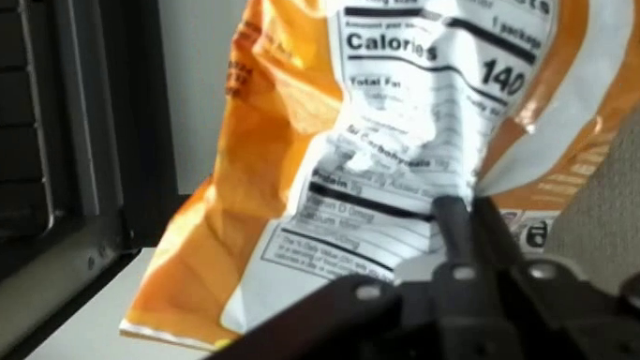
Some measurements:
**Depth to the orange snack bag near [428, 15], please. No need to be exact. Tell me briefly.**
It's 146 mm away.

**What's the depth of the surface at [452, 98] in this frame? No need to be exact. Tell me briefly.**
Roughly 152 mm.

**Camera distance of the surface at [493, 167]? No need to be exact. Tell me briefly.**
I'd estimate 161 mm.

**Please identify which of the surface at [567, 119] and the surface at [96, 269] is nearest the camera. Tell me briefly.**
Looks like the surface at [567, 119].

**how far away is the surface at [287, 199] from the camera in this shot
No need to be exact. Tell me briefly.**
Somewhere near 166 mm.

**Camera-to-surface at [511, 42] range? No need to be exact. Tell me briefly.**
Looks like 147 mm.

